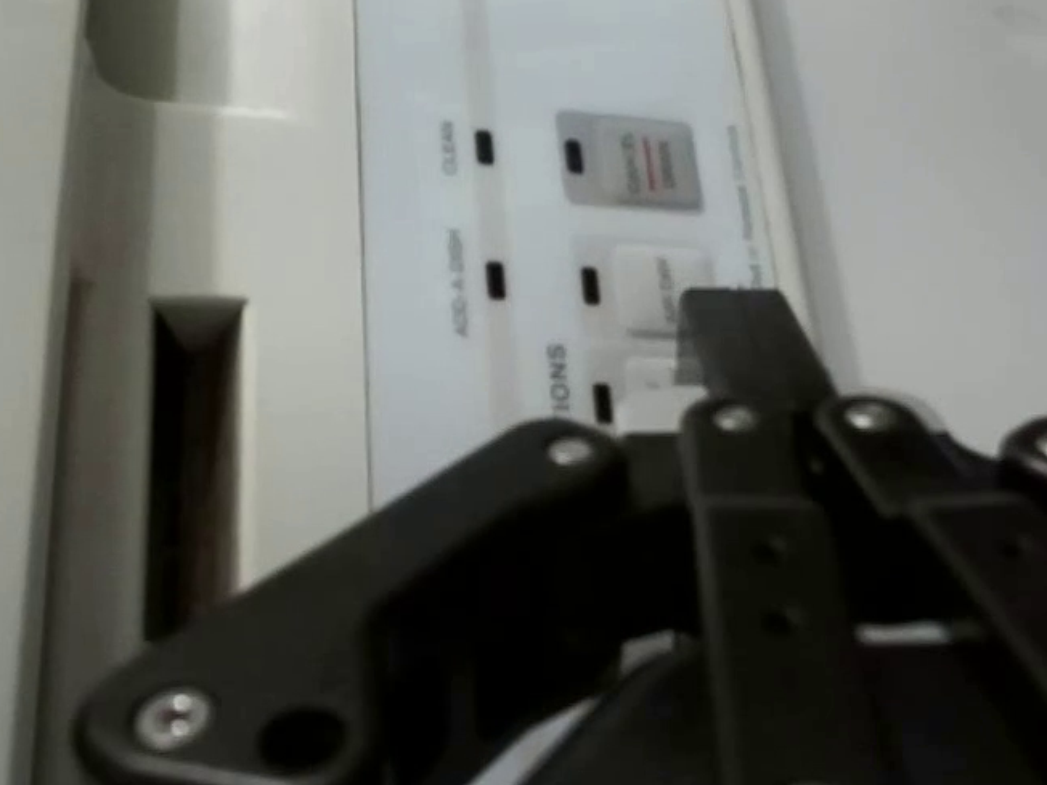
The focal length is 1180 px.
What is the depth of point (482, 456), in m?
0.12
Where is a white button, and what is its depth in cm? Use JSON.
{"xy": [655, 272], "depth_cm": 18.4}
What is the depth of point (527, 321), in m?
0.17
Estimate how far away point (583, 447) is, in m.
0.12
